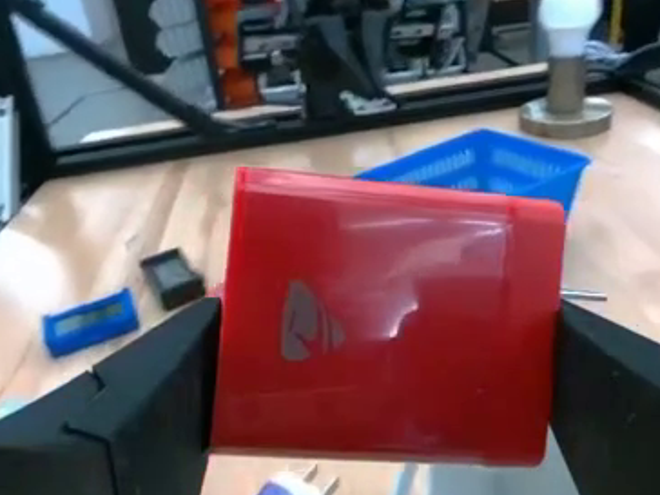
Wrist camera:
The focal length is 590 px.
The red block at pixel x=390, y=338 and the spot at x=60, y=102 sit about 387.1 centimeters from each other.
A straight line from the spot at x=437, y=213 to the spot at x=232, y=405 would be 4.2 centimeters long.
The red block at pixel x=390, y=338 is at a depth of 8.8 centimeters.
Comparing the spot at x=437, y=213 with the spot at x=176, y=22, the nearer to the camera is the spot at x=437, y=213.
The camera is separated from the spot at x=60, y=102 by 348.0 centimeters.
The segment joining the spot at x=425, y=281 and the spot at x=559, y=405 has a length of 3.0 centimeters.
